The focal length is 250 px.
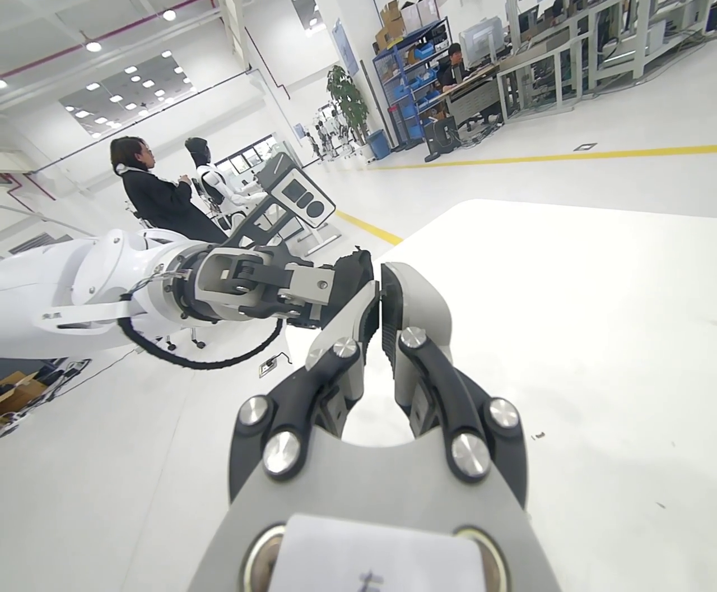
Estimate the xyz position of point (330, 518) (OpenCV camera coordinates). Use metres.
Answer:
(-0.010, 0.047, 0.049)

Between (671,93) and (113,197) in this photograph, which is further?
(113,197)

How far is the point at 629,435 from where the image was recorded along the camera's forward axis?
0.209m

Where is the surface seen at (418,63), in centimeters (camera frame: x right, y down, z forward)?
(63.8, -358.4, 419.8)

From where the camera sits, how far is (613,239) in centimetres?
37.3

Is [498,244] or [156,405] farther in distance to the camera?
[156,405]

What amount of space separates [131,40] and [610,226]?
7621mm

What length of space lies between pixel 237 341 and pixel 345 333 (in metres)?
2.348

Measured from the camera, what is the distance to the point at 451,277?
1.525 feet

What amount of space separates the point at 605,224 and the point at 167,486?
1973 millimetres

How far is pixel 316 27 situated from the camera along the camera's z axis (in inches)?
197.18

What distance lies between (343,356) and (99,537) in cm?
207.2

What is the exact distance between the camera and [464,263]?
1.575 feet

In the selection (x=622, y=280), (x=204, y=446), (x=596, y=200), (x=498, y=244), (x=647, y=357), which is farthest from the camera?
(x=596, y=200)

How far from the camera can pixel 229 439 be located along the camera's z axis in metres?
1.288

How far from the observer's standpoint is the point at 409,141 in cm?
476.7

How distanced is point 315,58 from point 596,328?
6.962 m

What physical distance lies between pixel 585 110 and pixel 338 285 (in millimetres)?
3788

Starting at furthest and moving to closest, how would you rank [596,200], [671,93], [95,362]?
[95,362], [671,93], [596,200]

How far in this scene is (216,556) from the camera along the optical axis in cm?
4.5

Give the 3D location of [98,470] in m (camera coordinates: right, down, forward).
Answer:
(-1.739, 1.194, 1.530)

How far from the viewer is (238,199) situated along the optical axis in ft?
8.348

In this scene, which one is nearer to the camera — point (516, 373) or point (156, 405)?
point (516, 373)
